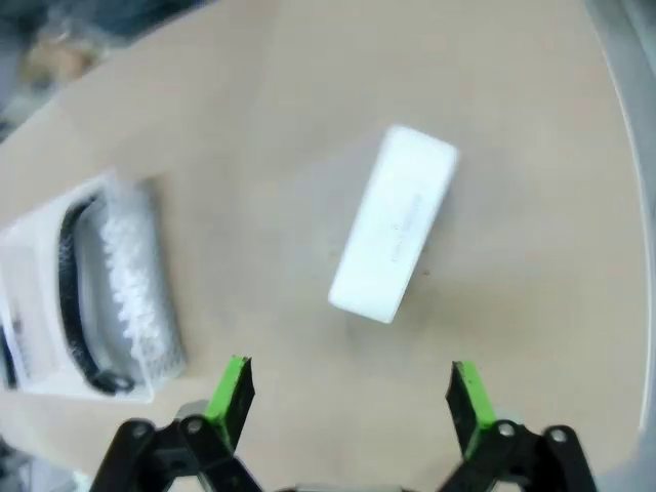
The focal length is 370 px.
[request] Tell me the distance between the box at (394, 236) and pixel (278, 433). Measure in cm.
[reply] It comes to 24.3 centimetres.
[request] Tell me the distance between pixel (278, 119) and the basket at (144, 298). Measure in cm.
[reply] It comes to 21.1 centimetres.
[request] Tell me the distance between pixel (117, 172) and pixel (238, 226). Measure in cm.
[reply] It comes to 17.6 centimetres.
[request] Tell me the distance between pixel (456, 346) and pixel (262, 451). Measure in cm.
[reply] It comes to 23.0 centimetres.
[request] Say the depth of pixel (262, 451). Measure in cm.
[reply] The depth is 35.6 centimetres.
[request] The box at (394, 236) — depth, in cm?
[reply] 23.7 centimetres, roughly.
